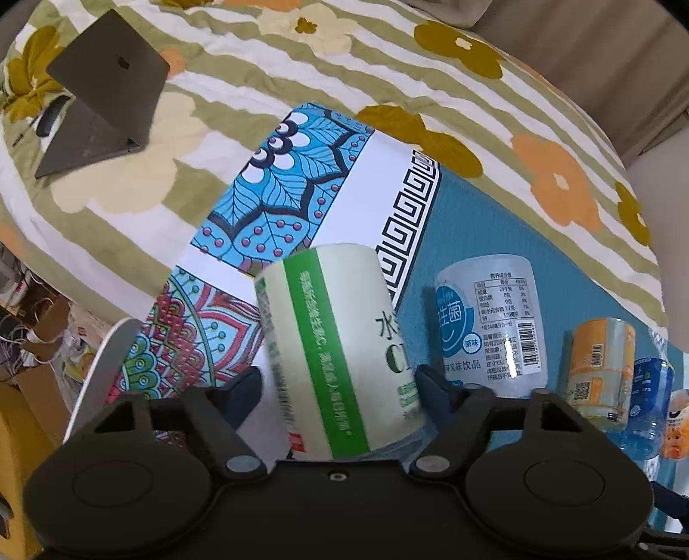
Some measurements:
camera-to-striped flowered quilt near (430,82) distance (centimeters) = 55.5
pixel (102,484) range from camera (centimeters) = 4.3
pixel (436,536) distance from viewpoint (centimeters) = 4.1
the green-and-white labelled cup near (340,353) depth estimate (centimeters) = 11.8
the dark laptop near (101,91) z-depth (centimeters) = 28.8
